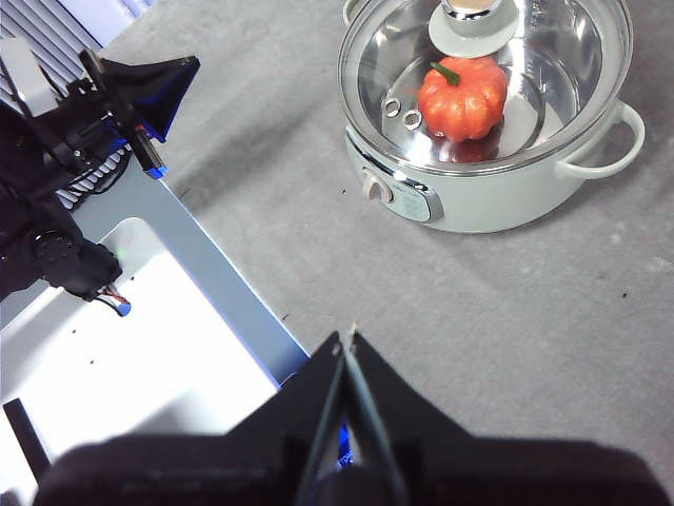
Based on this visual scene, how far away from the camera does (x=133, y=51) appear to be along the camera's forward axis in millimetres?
726

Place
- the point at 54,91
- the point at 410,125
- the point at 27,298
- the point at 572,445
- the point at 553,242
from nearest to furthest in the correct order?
the point at 572,445
the point at 54,91
the point at 553,242
the point at 410,125
the point at 27,298

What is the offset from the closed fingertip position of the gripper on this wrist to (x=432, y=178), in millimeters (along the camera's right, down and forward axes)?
(70, -85, 250)

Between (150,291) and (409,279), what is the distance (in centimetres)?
30.4

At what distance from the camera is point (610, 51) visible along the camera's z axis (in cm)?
38.0

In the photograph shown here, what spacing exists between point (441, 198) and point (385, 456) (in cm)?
34.4

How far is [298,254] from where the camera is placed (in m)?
0.53

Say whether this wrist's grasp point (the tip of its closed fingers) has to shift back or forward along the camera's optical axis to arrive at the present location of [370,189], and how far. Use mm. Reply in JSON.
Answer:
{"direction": "forward", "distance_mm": 301}

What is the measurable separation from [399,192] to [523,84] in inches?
7.84

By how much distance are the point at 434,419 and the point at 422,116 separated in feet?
1.51

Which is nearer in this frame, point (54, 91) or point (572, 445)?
point (572, 445)

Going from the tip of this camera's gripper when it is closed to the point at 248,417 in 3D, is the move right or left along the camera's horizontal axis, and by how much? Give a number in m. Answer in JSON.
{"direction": "left", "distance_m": 0.017}

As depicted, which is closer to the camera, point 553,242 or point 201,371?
point 553,242

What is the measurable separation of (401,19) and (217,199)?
29.4cm

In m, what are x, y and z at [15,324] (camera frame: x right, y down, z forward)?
(-0.410, 0.090, 0.592)

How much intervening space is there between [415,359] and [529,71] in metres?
0.31

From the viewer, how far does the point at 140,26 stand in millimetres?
743

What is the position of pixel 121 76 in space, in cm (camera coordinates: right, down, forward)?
(-19.1, -14.9, 40.7)

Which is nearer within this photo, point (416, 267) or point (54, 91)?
point (54, 91)

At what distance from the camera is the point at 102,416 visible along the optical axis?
518mm

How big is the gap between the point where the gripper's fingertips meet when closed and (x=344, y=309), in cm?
36.4

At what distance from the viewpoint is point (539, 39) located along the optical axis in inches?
18.00

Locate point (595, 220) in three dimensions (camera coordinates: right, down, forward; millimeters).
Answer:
(243, -30, 463)

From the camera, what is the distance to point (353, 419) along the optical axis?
108 mm

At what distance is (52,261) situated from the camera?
457 millimetres

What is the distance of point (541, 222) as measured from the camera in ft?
1.56

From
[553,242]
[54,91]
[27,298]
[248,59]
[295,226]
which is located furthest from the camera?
[248,59]
